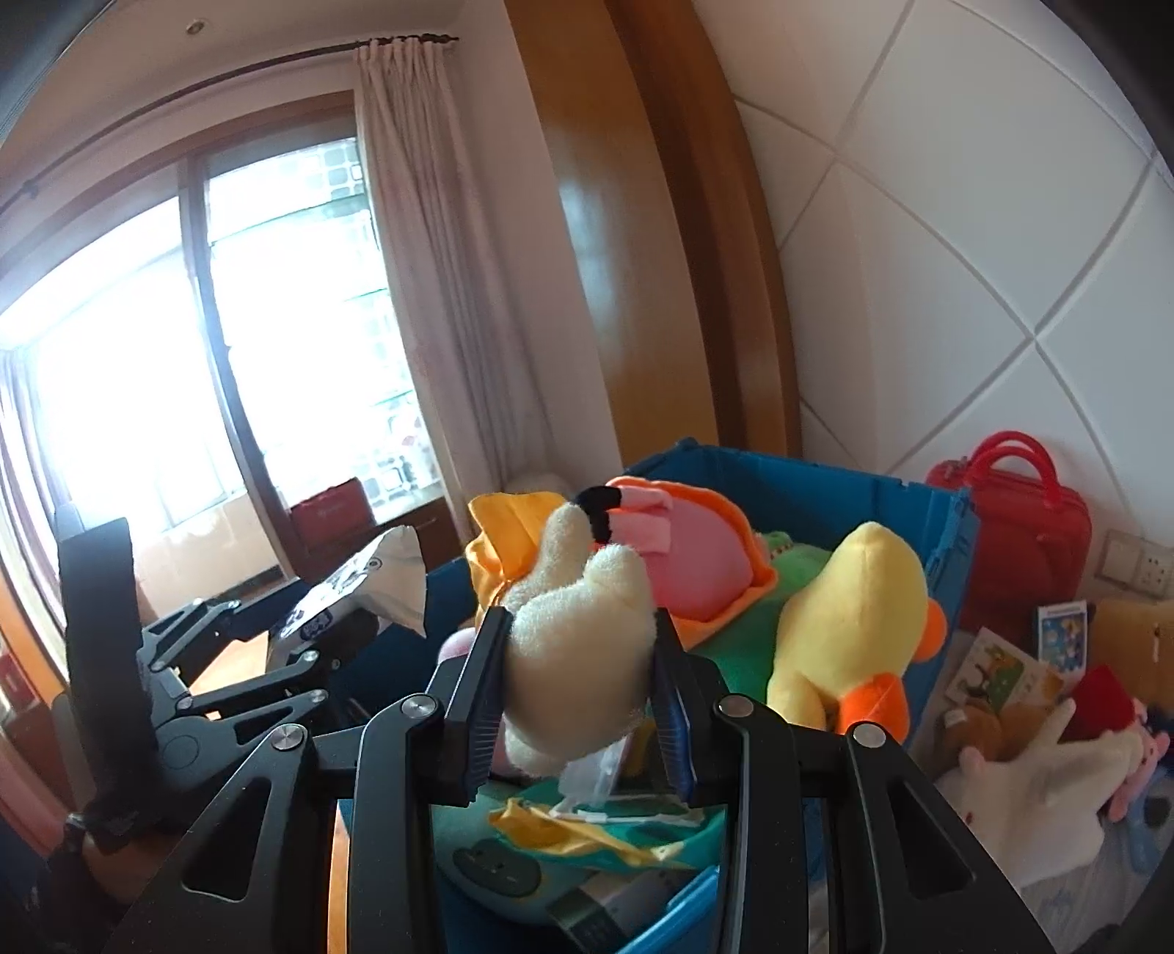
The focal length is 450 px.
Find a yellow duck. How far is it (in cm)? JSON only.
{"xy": [853, 627], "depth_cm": 16.5}
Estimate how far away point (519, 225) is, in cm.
123.4
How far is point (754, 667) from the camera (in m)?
0.214
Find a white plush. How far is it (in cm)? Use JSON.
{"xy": [585, 614], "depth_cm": 9.7}
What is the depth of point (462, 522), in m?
1.456
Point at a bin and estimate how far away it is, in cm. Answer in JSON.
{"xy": [813, 501], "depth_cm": 50.1}
